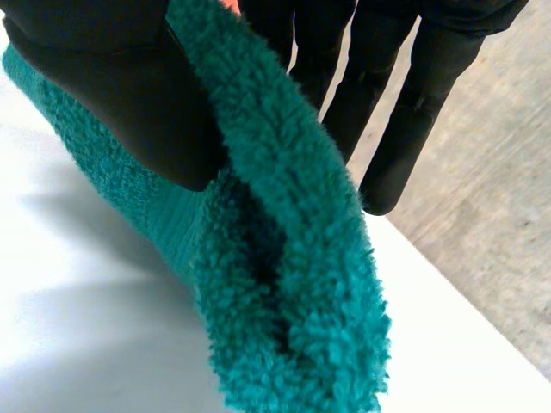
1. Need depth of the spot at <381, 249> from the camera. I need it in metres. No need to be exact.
It's about 0.49 metres away.
